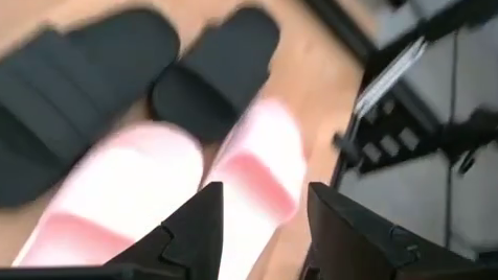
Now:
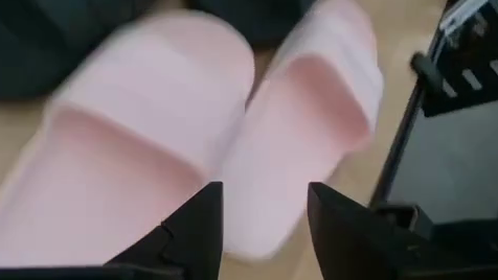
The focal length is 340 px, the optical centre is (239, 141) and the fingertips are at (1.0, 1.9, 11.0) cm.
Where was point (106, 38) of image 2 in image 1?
[88, 151]
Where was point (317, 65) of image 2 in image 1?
[250, 160]
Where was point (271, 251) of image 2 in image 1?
out of view
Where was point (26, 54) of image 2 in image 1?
[25, 169]
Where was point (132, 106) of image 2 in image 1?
[110, 207]
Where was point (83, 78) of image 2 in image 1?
[71, 187]
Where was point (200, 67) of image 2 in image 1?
[160, 170]
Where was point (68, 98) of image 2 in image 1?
[61, 205]
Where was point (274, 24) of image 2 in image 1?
[218, 125]
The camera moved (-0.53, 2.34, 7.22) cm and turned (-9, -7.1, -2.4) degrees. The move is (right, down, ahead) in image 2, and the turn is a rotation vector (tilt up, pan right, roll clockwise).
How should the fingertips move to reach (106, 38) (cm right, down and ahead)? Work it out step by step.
Same point in image 1: (88, 151)
Lens distortion: small
Corrected for the turn = (88, 151) rotated by (9, 7.1, 2.4) degrees = (136, 93)
Disparity in y = 93 - 38 = 55 px
Pixels from centre = 93 - 141 = -48 px
Depth = (focal length * move down - pixels from centre * move ahead) / disparity = (340 * 2.34 - (-48) * 7.22) / 55 = (795.6 - (-346.56)) / 55 = 1142.16 / 55 = 20.8 cm
Right of the camera: about -8.2 cm
Down from the camera: about -6.4 cm
From the fingertips = (right, down, depth) - fingertips = (-8.2, -6.4, 20.8) - (1.0, 1.9, 11.0) = (-9.2, -8.3, 9.8) cm
Between the fingers? no
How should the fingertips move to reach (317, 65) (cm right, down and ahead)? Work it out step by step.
Same point in image 1: (250, 160)
Lens distortion: small
Corrected for the turn = (250, 160) rotated by (9, 7.1, 2.4) degrees = (293, 108)
Disparity in y = 108 - 65 = 43 px
Pixels from centre = 108 - 141 = -33 px
Depth = (focal length * move down - pixels from centre * move ahead) / disparity = (340 * 2.34 - (-33) * 7.22) / 43 = (795.6 - (-238.26)) / 43 = 1033.86 / 43 = 24.0 cm
Right of the camera = (x - centre x) * depth / focal length = (317 - 239) * 24.0 / 340 = 5.5 cm
Down from the camera = (y - centre y) * depth / focal length = (65 - 141) * 24.0 / 340 = -5.4 cm
From the fingertips = (right, down, depth) - fingertips = (5.5, -5.4, 24.0) - (1.0, 1.9, 11.0) = (4.5, -7.3, 13.0) cm
Between the fingers? no
